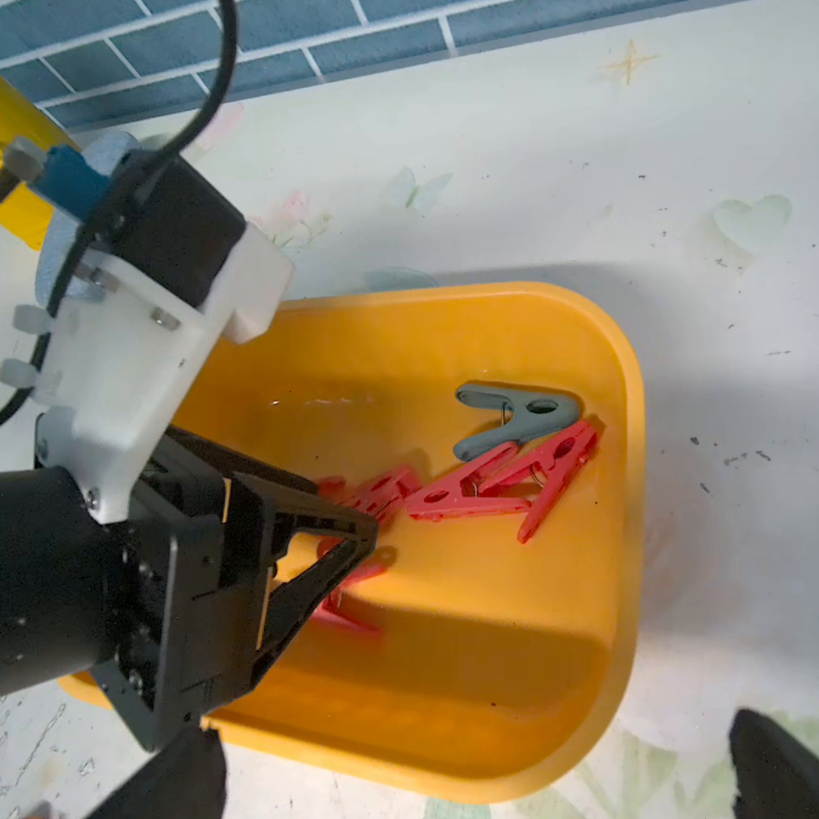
Fingertips to the grey clothespin near (545, 413), what's the distance? Round it. 7 in
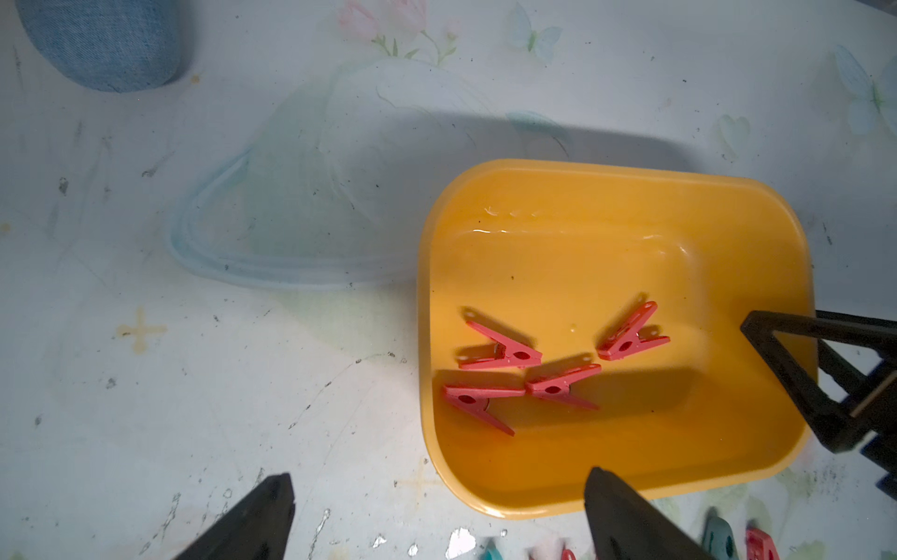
Fingertips to the red clothespin near (624, 345), what's the distance? Round it. 8 in
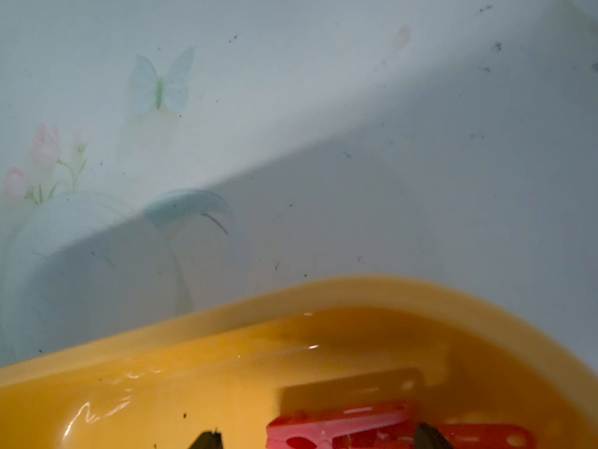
Fingertips to the red clothespin near (354, 444), what's the distance? Round it. 1 in
